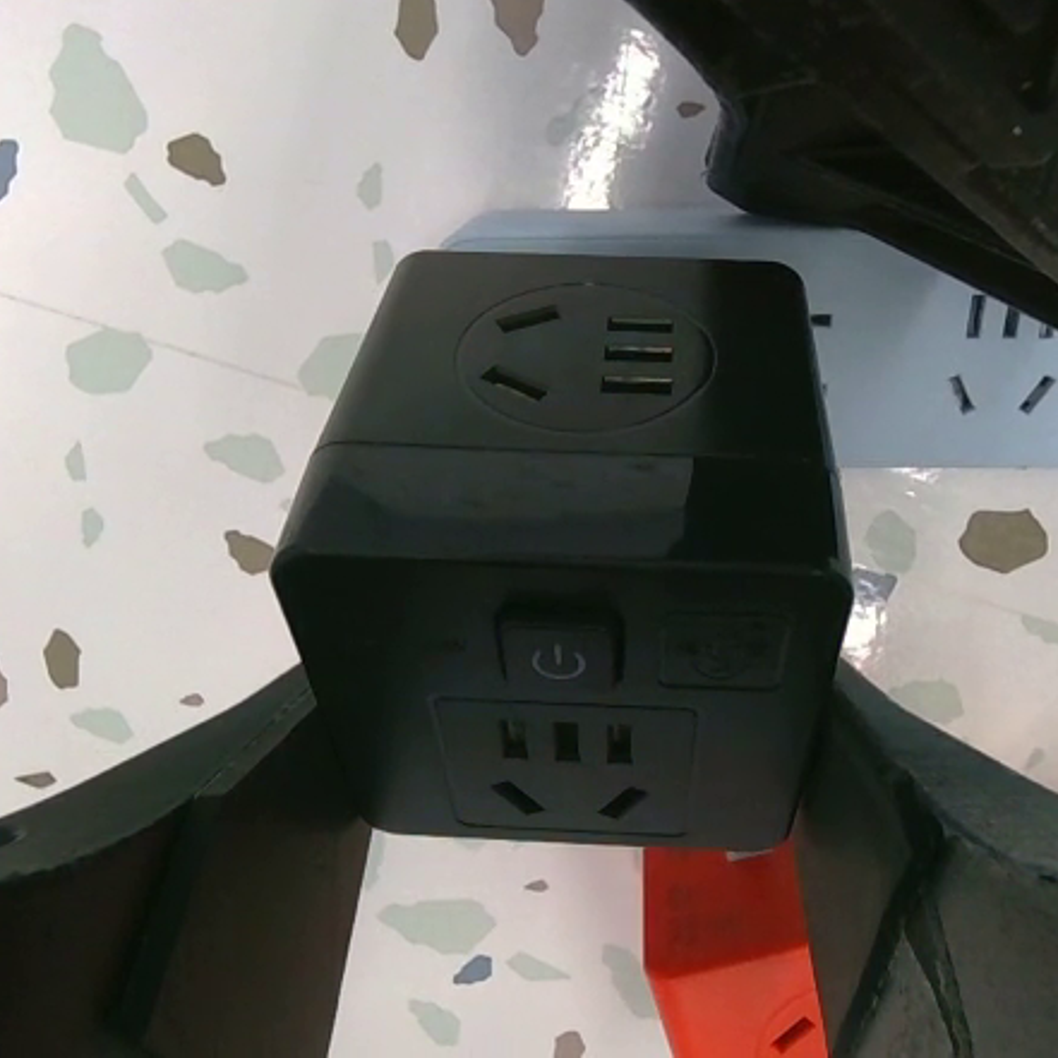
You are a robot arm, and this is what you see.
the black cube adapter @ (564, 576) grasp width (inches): 2.2
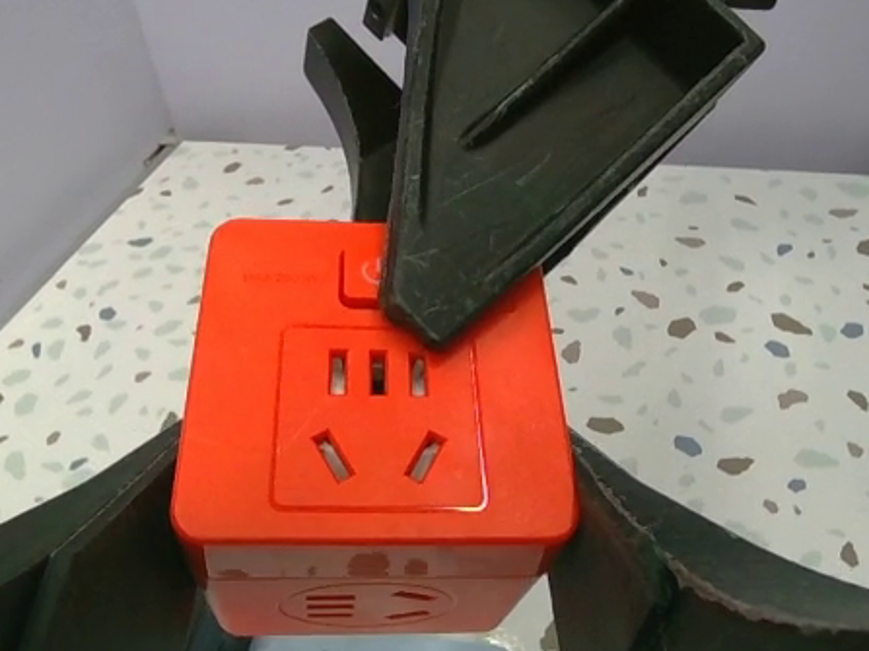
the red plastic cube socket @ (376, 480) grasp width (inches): 2.2
